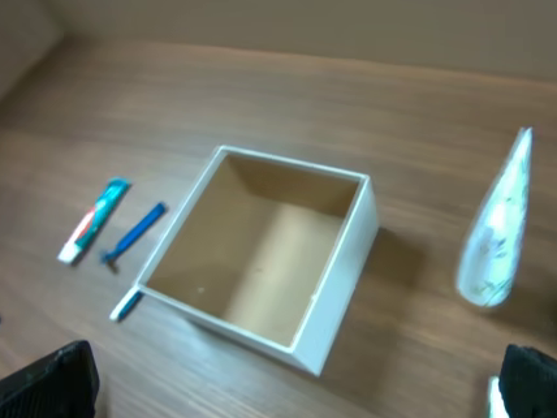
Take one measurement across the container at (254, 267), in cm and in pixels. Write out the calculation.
Real span ≈ 20.4 cm
Edge pixels: (181, 208), (355, 281)
Span in the image = √((355 - 181)² + (281 - 208)²) = 189 px
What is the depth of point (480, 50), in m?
0.561
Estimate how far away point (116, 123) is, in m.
0.740
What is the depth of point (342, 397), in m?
0.417
